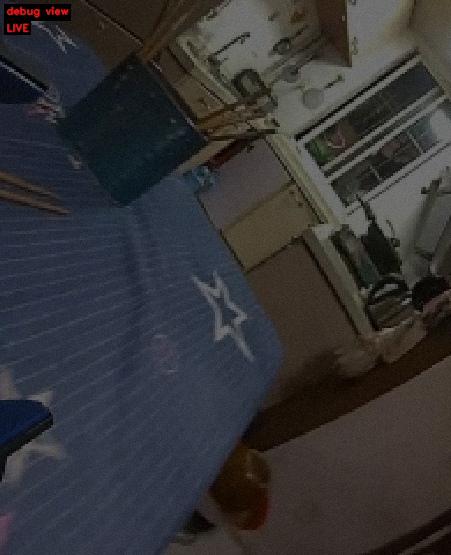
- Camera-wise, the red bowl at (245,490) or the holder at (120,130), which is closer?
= holder
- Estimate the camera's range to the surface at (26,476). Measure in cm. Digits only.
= 22.3
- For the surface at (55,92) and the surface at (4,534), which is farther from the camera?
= surface at (55,92)
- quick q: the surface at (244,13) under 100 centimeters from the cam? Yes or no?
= no
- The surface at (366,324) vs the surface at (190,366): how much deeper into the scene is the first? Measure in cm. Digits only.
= 112.8
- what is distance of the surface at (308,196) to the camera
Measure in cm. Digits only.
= 303.2
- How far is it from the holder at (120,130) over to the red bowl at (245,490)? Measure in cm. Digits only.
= 112.3
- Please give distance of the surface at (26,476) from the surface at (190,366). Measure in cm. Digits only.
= 25.8
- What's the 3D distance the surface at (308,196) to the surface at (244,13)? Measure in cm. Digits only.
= 132.4
